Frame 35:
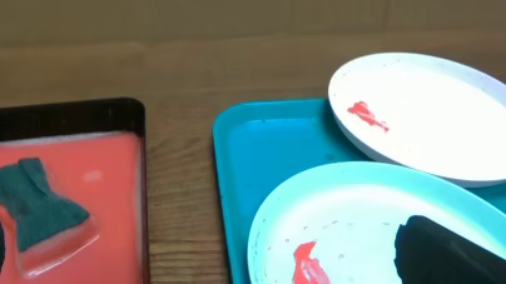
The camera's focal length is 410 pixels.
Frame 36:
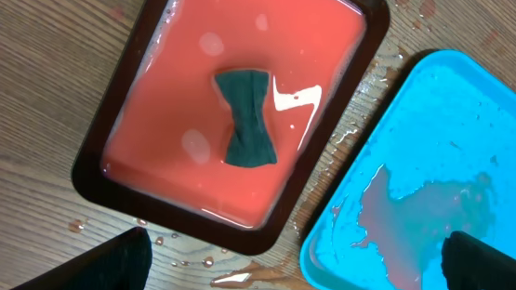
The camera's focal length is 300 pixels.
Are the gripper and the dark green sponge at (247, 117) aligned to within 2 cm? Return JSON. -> {"result": false}
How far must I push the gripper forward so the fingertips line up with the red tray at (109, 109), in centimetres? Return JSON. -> {"result_cm": 16.7}
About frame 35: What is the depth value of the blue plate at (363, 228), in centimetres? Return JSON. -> {"result_cm": 29.7}
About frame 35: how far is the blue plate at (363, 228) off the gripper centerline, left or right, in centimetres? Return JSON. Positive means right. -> {"right_cm": 12.0}
